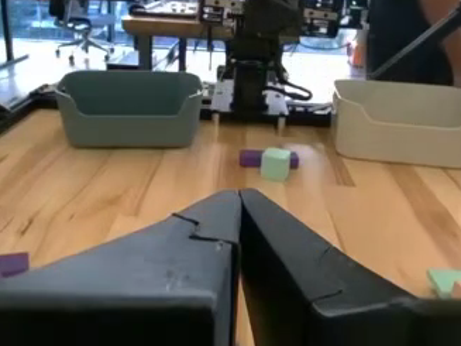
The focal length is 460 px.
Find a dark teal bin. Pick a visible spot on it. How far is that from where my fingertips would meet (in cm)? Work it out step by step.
Where the fingertips would meet: pixel (235, 210), depth ≈ 11.0 cm
Dark teal bin: pixel (109, 123), depth ≈ 60.8 cm
Ahead = object depth - fingertip depth = 60.8 - 11.0 = 49.8 cm
Right of the fingertips ≈ -12.2 cm
Down from the fingertips ≈ -2.8 cm
Distance = √(ahead² + right² + down²) = √(49.8² + (-12.2)² + (-2.8)²) = 51.3 cm
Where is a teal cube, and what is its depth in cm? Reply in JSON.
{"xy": [278, 156], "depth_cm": 55.4}
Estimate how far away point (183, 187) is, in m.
0.53
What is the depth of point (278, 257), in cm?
7.1
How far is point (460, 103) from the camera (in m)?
0.67
